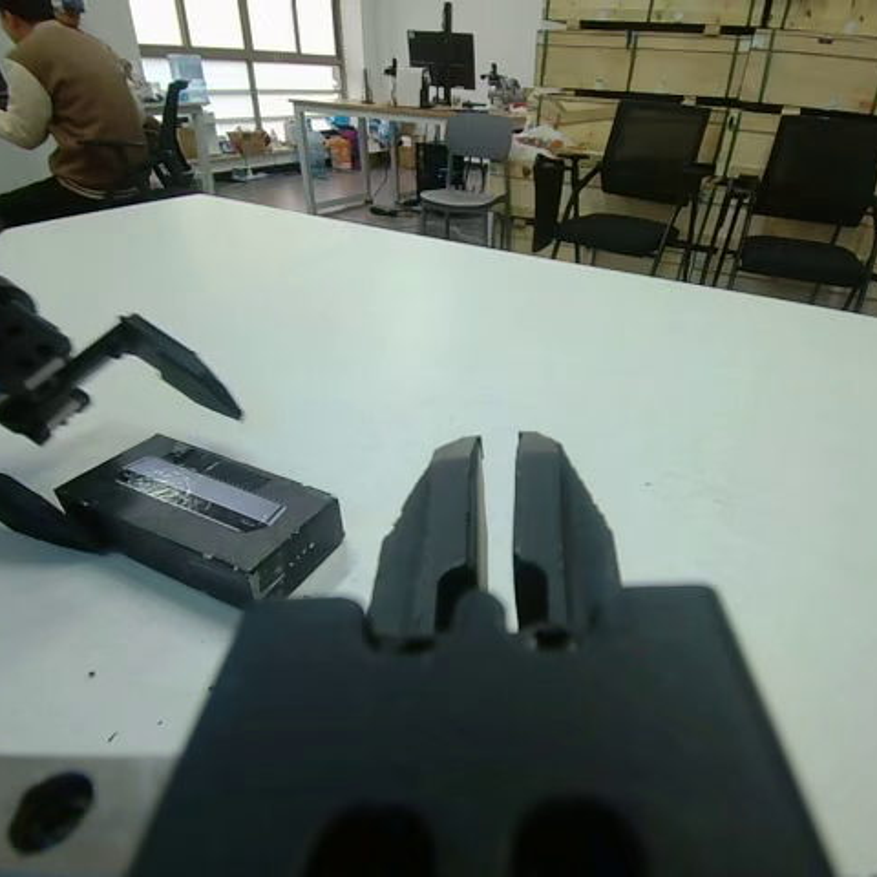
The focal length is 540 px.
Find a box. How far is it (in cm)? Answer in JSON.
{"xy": [229, 528], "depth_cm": 22.3}
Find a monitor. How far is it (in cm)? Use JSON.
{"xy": [444, 53], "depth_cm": 330.4}
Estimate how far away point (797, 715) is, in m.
0.196
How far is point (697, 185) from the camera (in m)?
2.375
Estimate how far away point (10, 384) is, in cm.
23.0
